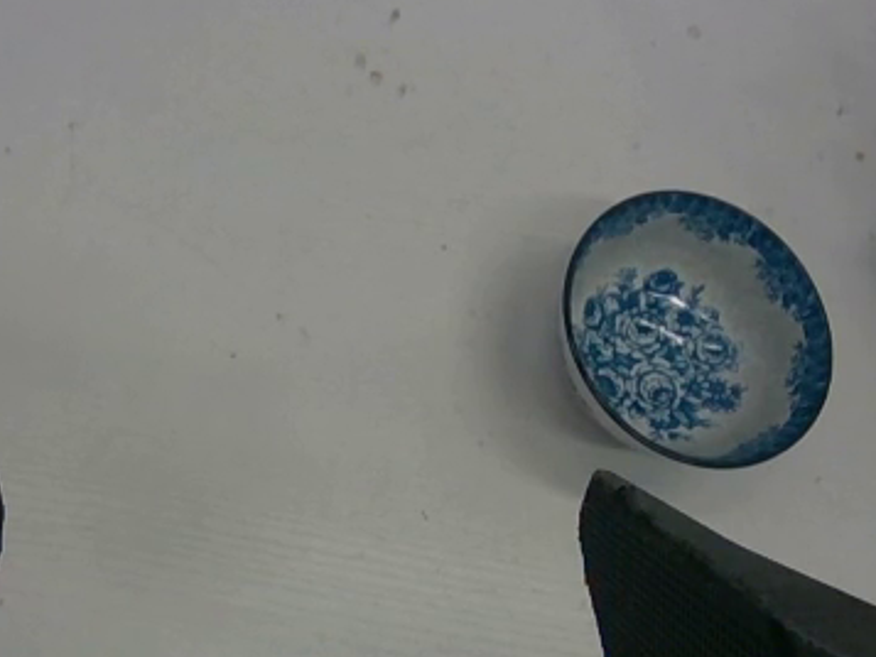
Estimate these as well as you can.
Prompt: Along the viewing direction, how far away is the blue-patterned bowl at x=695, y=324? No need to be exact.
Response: 43 cm

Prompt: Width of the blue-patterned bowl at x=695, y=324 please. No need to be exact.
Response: 11 cm

